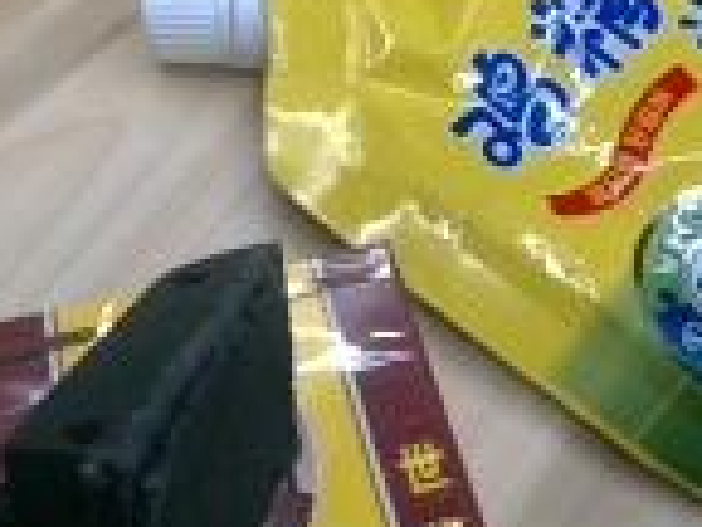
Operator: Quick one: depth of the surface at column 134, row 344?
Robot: About 0.082 m
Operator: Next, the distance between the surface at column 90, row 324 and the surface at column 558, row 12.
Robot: About 0.099 m
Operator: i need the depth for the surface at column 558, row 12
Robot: About 0.191 m
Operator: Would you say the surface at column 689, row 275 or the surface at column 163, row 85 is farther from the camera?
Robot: The surface at column 163, row 85
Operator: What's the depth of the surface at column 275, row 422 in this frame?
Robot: About 0.093 m
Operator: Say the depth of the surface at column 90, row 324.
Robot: About 0.150 m
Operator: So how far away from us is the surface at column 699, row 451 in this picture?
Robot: About 0.154 m
